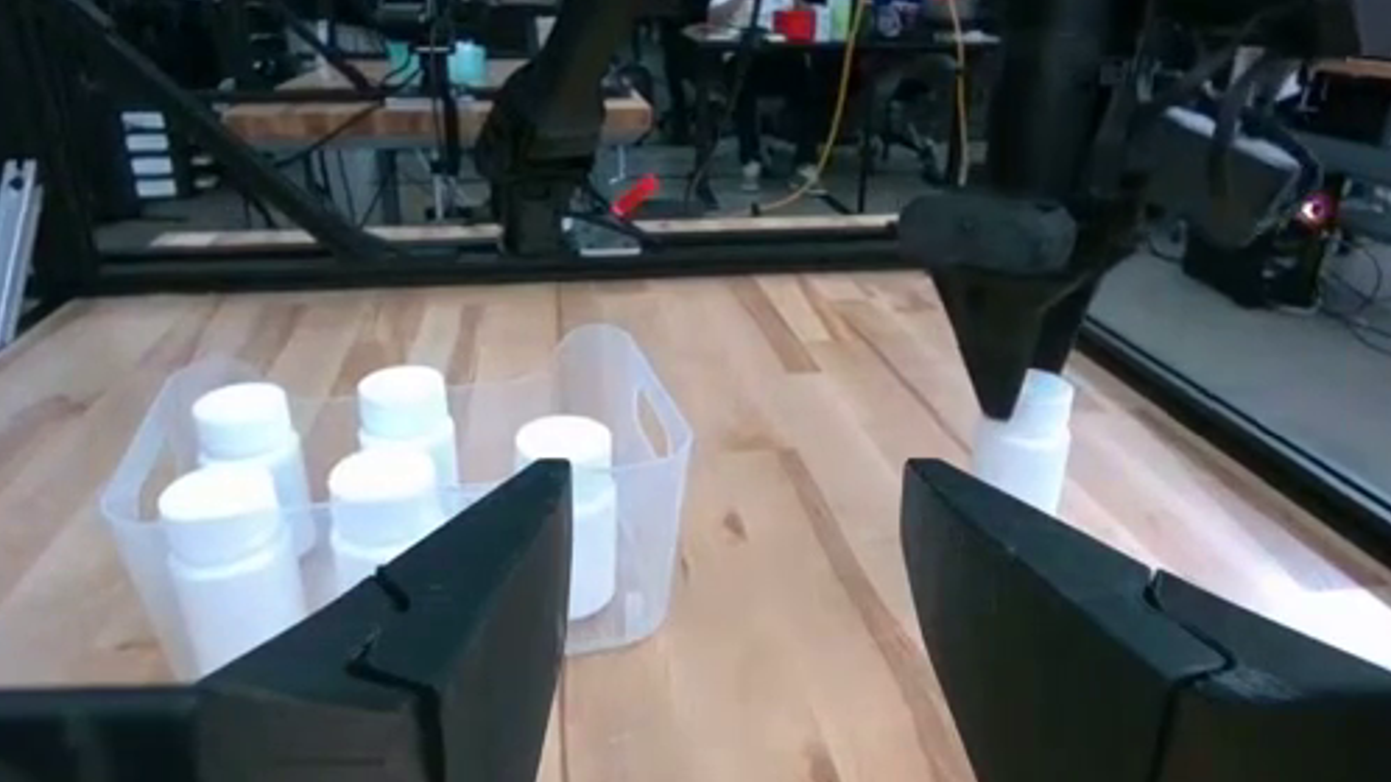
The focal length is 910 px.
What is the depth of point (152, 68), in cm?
66.1
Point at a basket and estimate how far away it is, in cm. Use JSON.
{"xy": [599, 384], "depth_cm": 43.2}
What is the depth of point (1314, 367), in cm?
274.9
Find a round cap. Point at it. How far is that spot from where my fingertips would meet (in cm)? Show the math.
Where the fingertips would meet: at (756, 513), depth ≈ 10.9 cm
Round cap: at (238, 411), depth ≈ 29.4 cm
Ahead = object depth − fingertip depth = 29.4 − 10.9 = 18.5 cm
Right of the fingertips ≈ -15.0 cm
Down from the fingertips ≈ -0.1 cm
Total distance = √(ahead² + right² + down²) = √(18.5² + (-15.0)² + (-0.1)²) = 23.8 cm
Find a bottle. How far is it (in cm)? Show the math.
Location: (233, 562)
Opposite edges: (170, 580), (288, 545)
Apparent span = √((288 − 170)² + (580 − 545)²) = 123 px
True span ≈ 3.7 cm
Distance from the camera = focal length × true span / apparent span = 910 × 3.7 / 123 = 27.4 cm
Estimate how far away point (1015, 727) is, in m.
0.081
